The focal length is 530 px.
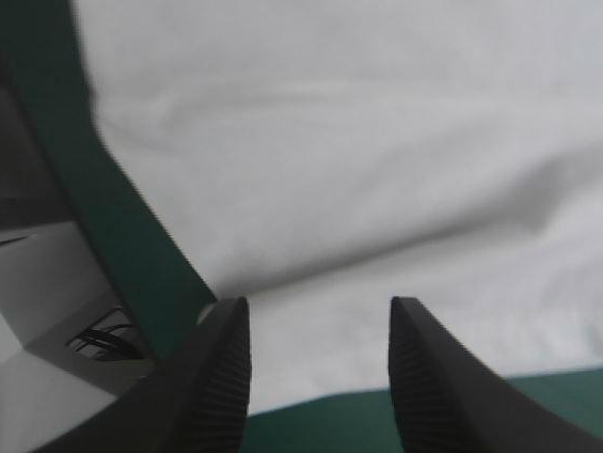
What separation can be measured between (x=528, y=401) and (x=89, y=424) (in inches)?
2.45

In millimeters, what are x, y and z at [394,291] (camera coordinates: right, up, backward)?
(38, -26, -215)

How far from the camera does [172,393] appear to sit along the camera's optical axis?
82mm

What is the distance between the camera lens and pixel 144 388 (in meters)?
0.08

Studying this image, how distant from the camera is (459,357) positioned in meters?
0.09

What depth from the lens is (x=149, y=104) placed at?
195mm

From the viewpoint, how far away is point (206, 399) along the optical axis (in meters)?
0.08

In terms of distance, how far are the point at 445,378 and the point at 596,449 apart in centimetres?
2.3

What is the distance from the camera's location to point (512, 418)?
0.242ft

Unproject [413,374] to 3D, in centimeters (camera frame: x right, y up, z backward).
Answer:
(2.1, -2.7, -9.8)

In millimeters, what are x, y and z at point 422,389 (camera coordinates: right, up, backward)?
(21, -28, -93)

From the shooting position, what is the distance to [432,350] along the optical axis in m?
0.09

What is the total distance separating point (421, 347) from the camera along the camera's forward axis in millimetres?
95

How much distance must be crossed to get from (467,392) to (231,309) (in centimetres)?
5.1

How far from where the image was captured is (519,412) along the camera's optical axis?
7.5cm

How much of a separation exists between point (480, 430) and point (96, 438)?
0.162ft
